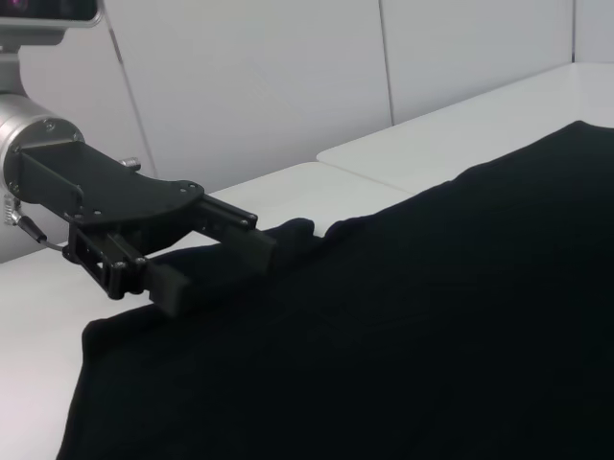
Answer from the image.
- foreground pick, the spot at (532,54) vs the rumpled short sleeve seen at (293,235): The rumpled short sleeve seen at (293,235).
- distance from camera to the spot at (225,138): 33.2 in.
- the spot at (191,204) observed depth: 14.6 in.
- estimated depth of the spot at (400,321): 17.2 in.
